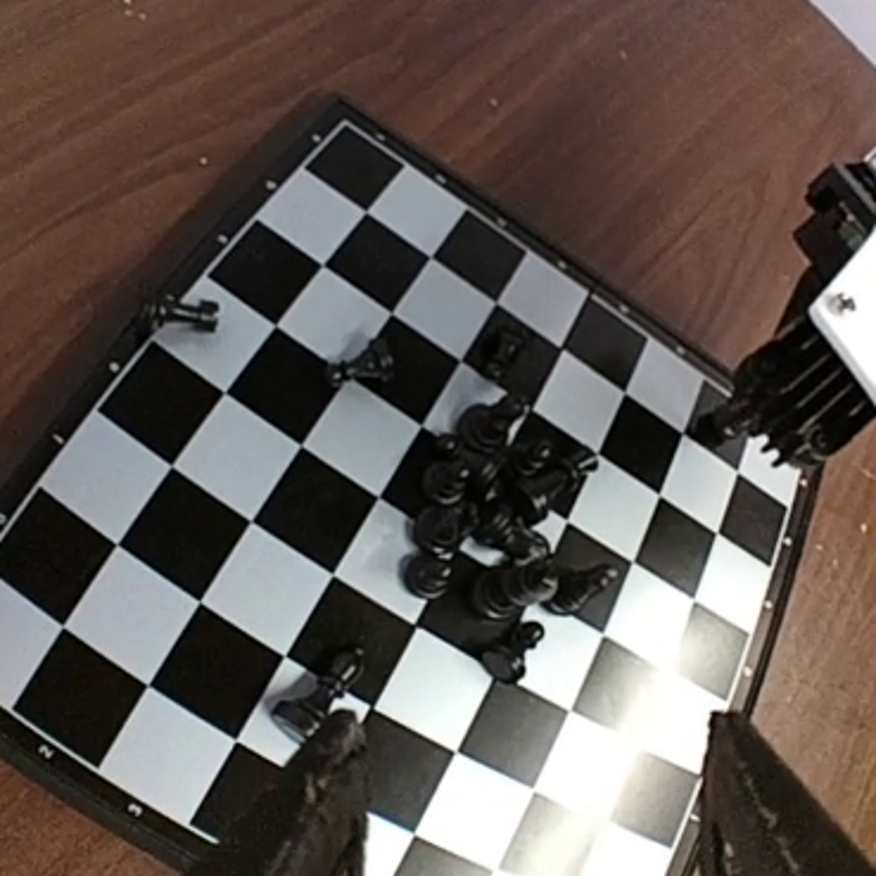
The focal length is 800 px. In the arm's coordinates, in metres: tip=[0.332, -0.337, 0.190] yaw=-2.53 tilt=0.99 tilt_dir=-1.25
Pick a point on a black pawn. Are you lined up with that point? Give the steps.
Black pawn: at (580, 587)
Going straight down, the gripper lands at: (319, 734)
Offset right in the picture: about 0.081 m
Offset up in the picture: about 0.054 m
Picture right, in the arm's axes = (cos(yaw), sin(yaw)) = (cos(-2.53), sin(-2.53)) = (-0.819, -0.574)
Picture up, in the arm's axes = (-sin(yaw), cos(yaw)) = (0.574, -0.819)
Move = offset right * picture right + offset up * picture up = 0.081 * (-0.819, -0.574) + 0.054 * (0.574, -0.819) = (-0.035, -0.091) m
Target = tip + move = (0.332, -0.337) + (-0.035, -0.091) = (0.297, -0.428) m
Length of the move = sqrt((-0.035)^2 + (-0.091)^2) = 0.097 m
Lined up (within 0.02 m)? 0.097 >= 0.02, so no
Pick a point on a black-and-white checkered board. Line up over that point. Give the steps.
Black-and-white checkered board: at (210, 537)
Going straight down, the gripper lands at: (319, 734)
Offset right in the picture: about -0.043 m
Offset up in the picture: about 0.058 m
Picture right, in the arm's axes = (cos(yaw), sin(yaw)) = (cos(-2.53), sin(-2.53)) = (-0.819, -0.574)
Picture up, in the arm's axes = (-sin(yaw), cos(yaw)) = (0.574, -0.819)
Move = offset right * picture right + offset up * picture up = -0.043 * (-0.819, -0.574) + 0.058 * (0.574, -0.819) = (0.069, -0.023) m
Target = tip + move = (0.332, -0.337) + (0.069, -0.023) = (0.401, -0.360) m
Length of the move = sqrt(0.069^2 + (-0.023)^2) = 0.073 m
Already lined up (within 0.02 m)? 0.073 >= 0.02, so no
